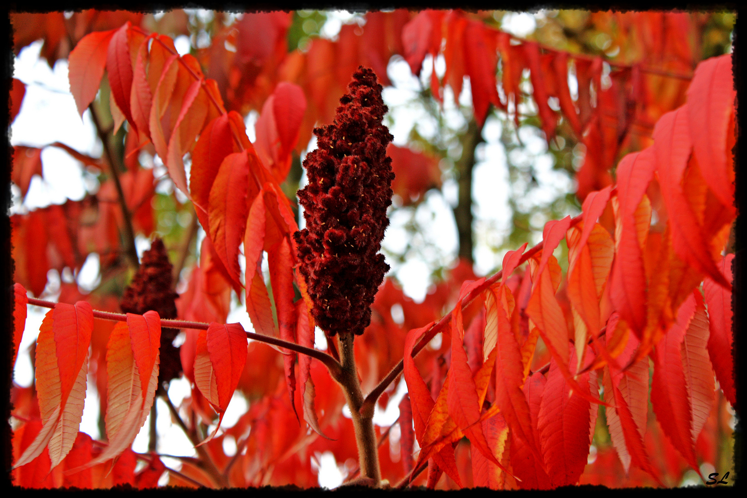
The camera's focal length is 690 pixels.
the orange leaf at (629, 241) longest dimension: 0.09 m
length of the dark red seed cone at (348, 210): 0.18 m
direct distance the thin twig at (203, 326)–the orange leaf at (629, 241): 0.26 m
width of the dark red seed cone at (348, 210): 0.06 m
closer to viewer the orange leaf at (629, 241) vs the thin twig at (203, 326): the orange leaf
